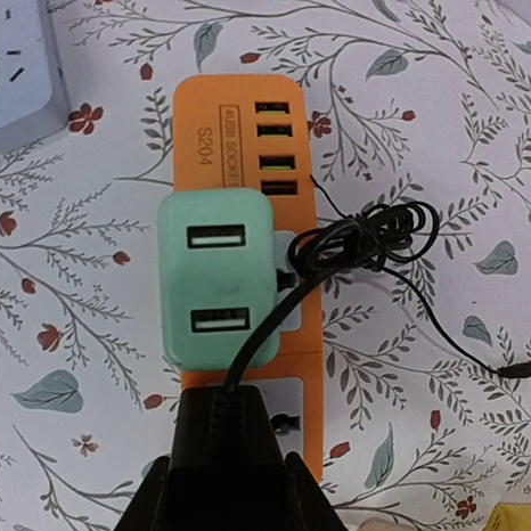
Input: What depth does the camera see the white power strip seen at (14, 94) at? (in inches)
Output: approximately 5.3 inches
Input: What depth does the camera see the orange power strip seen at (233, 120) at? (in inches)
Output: approximately 4.7 inches
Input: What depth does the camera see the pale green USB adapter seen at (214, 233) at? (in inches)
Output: approximately 4.0 inches
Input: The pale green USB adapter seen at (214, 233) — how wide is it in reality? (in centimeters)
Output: approximately 3.0 centimeters
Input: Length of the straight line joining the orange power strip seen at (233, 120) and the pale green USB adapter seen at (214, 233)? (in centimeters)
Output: approximately 4.3 centimeters
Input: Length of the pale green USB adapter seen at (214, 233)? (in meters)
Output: approximately 0.047 meters
